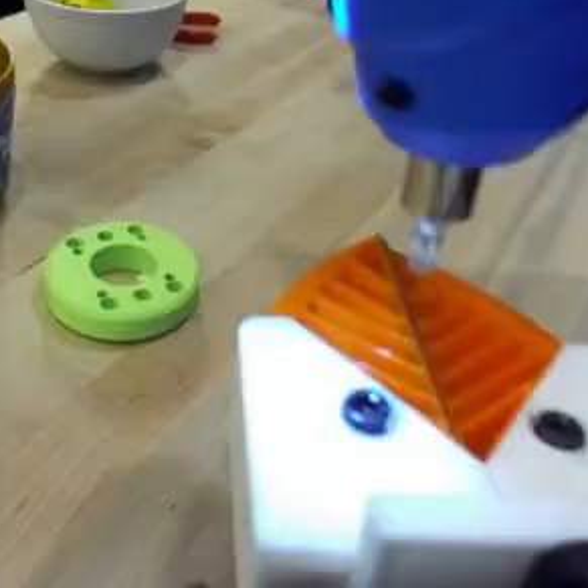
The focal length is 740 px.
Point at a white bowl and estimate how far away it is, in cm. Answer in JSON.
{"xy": [110, 41], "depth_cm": 62.1}
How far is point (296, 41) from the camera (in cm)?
77.6
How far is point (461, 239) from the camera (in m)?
0.504
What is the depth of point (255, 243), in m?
0.480
